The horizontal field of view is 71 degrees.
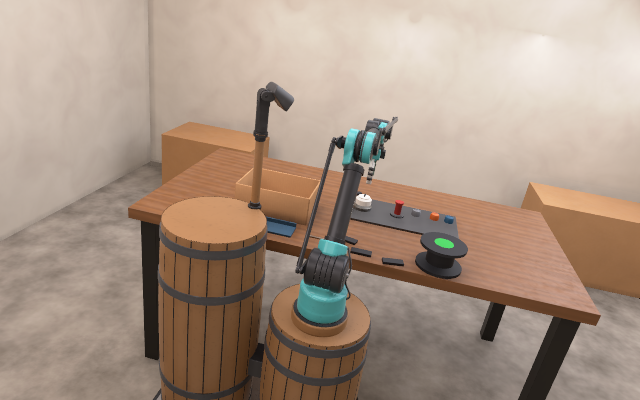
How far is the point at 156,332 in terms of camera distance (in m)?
2.192

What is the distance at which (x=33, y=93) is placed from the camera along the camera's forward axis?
3.037 m

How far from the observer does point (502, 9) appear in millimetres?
3500

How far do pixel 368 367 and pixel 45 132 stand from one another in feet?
8.974

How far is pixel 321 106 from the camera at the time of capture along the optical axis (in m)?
4.087

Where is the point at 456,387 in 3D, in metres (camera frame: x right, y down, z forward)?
(0.720, 0.989, 2.370)

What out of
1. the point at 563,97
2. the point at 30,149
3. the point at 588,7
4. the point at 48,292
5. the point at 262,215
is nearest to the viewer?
the point at 262,215

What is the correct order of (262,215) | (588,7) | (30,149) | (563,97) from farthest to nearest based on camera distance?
(563,97) > (588,7) > (30,149) > (262,215)

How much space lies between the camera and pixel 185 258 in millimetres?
1432

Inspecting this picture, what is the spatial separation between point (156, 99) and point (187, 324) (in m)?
3.409

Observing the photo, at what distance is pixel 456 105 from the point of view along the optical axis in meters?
3.837

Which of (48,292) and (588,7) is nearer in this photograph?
(48,292)

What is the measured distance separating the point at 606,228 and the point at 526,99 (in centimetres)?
118.3

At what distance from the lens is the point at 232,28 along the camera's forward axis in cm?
399.5

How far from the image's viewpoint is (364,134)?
5.062ft

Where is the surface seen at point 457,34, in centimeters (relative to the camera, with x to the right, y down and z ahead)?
(111.1, -133.8, 363.2)

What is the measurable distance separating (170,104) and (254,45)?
1.057 metres

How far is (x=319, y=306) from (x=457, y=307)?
186.1 centimetres

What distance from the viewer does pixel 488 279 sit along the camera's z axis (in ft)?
5.780

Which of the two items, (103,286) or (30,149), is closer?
(103,286)

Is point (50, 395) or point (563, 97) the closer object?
point (50, 395)

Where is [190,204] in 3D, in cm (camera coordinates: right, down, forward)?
(-47.0, 1.6, 163.2)

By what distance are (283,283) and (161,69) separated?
2540mm
